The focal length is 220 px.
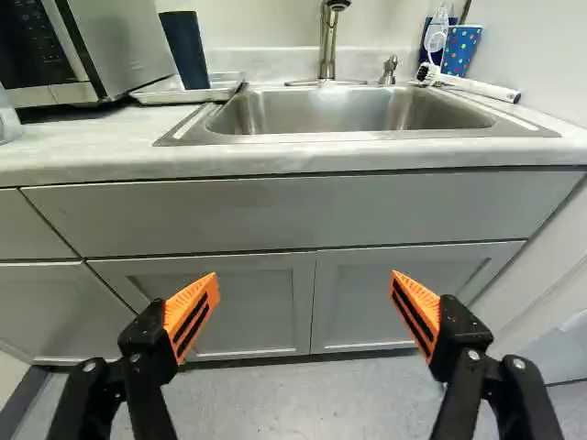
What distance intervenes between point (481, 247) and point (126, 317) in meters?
0.880

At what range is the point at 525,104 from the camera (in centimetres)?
48.5

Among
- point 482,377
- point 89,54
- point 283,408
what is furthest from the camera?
point 283,408

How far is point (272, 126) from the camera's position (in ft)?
2.356

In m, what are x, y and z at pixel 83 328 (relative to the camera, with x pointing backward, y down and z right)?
(-0.604, 0.285, -0.620)

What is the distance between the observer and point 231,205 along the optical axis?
35.4 cm

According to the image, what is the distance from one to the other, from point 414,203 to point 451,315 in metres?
0.296

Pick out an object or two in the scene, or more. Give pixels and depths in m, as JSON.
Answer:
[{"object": "white tray", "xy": [151, 96], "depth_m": 0.491}]

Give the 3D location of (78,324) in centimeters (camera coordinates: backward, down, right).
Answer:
(-58.5, 26.4, -61.3)

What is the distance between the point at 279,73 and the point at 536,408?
0.905 metres

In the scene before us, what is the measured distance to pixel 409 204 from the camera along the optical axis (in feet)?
1.240

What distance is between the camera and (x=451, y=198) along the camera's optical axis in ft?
1.230

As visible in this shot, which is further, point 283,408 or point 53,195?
point 283,408

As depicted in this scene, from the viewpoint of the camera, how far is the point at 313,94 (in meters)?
0.676

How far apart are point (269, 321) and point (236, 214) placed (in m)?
0.410

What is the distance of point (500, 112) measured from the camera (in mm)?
427

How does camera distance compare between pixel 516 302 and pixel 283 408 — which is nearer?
pixel 516 302

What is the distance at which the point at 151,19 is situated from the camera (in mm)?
578
